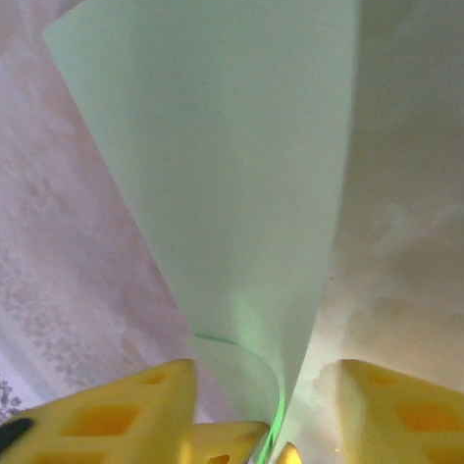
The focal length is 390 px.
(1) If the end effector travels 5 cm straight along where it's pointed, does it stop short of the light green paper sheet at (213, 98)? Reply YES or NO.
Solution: NO
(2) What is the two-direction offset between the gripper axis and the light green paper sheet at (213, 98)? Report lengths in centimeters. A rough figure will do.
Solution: Left: 1 cm, up: 6 cm
